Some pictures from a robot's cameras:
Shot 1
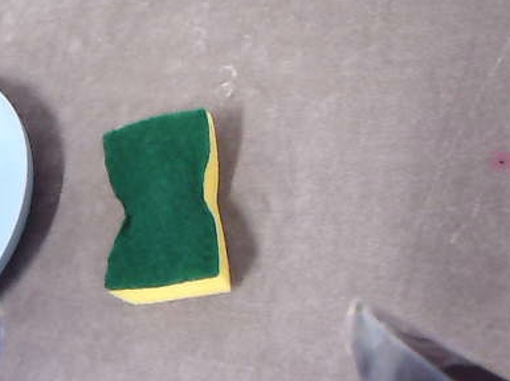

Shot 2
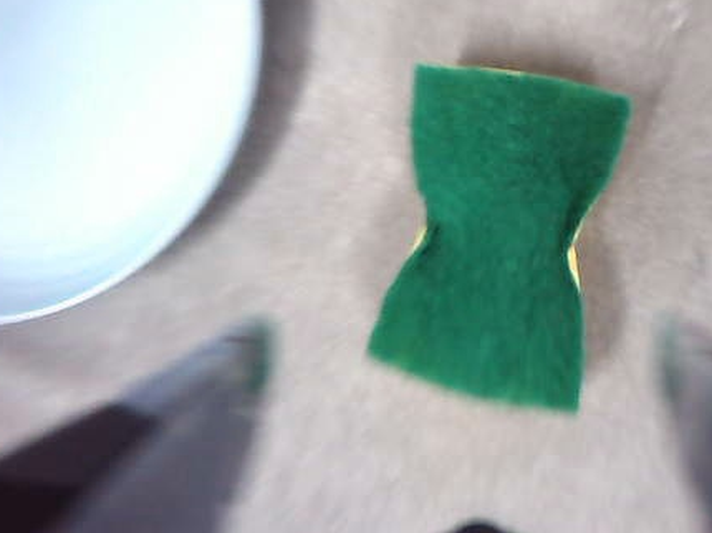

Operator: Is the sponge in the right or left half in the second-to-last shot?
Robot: left
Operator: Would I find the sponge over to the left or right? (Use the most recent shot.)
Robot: right
